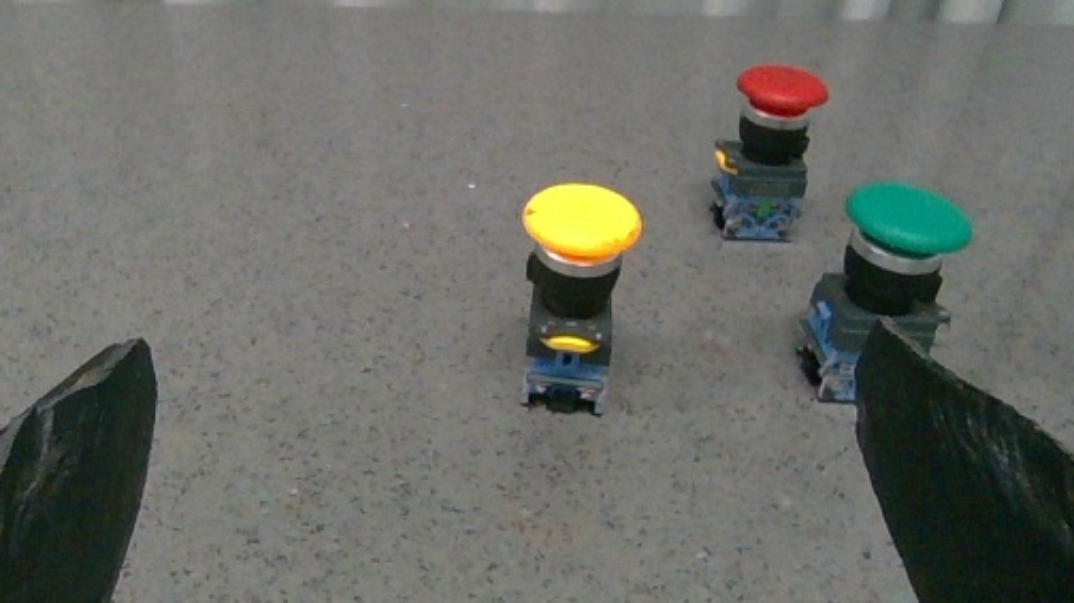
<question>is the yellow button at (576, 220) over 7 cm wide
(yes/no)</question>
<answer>No</answer>
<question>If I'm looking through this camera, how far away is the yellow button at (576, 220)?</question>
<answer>Depth: 27.7 cm.</answer>
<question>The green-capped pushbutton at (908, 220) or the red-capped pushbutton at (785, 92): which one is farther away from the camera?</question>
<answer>The red-capped pushbutton is the more distant one.</answer>
